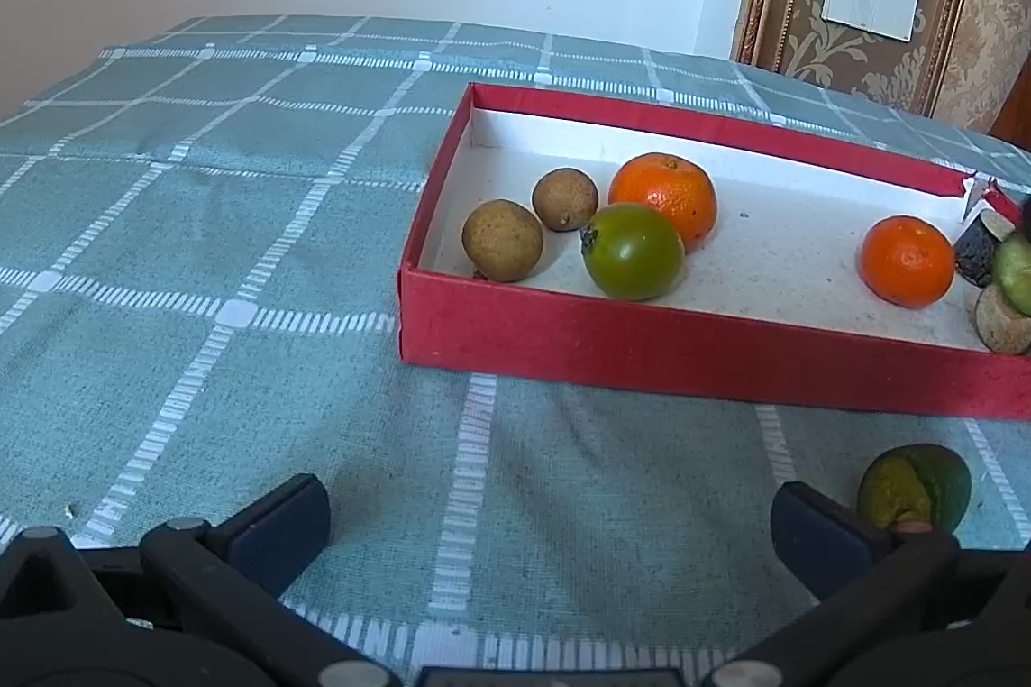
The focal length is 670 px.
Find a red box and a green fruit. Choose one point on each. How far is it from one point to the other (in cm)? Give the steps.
Red box: pixel (792, 262), depth ≈ 29.0 cm
Green fruit: pixel (632, 250), depth ≈ 22.6 cm
Offset across the image ≈ 8.2 cm
Depth offset = 29.0 − 22.6 = 6.4 cm
Distance = √(offset across the image² + depth offset²) = √(8.2² + 6.4²) = 10.4 cm
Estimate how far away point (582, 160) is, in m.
0.346
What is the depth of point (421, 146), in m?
0.343
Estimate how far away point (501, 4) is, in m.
0.802
